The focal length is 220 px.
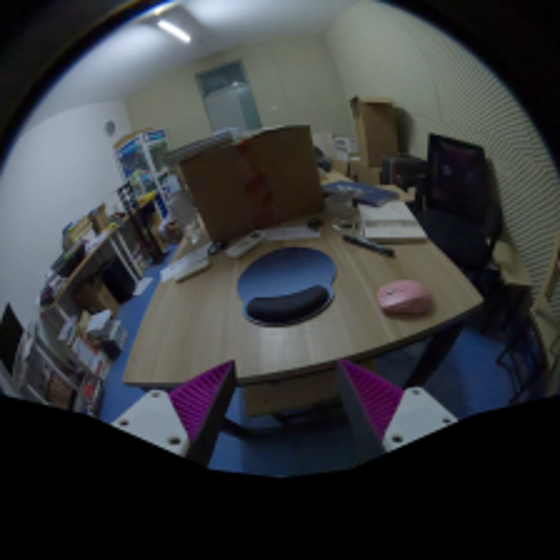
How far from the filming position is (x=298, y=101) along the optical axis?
277.9 centimetres

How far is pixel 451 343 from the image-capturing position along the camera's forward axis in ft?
1.349

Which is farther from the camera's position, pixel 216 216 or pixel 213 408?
pixel 216 216

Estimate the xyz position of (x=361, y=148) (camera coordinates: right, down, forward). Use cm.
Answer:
(91.5, -148.0, 203.0)

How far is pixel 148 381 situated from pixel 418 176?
1.655 metres

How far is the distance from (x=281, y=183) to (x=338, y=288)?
0.408 metres

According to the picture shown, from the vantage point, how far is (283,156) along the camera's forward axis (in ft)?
1.964

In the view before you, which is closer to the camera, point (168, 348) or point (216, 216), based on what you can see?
point (168, 348)

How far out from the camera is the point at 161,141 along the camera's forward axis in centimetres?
284.8

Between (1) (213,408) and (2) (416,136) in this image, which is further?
(2) (416,136)

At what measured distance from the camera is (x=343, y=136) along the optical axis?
317.1 centimetres

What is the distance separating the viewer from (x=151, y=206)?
9.437 ft

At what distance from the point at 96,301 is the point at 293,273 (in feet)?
7.423

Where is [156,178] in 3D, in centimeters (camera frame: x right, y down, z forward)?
(-201.9, -163.7, 285.4)

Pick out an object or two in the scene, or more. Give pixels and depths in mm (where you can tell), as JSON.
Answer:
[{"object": "pink mouse", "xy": [403, 298], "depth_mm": 331}, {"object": "chair", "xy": [456, 238], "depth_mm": 859}, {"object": "wooden table", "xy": [201, 321], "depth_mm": 458}, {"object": "large cardboard box", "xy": [251, 178], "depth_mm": 622}, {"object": "dark monitor", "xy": [458, 176]}]

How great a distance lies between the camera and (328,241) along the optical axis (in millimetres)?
579

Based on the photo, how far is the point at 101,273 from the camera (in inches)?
69.84

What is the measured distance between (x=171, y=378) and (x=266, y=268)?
338mm
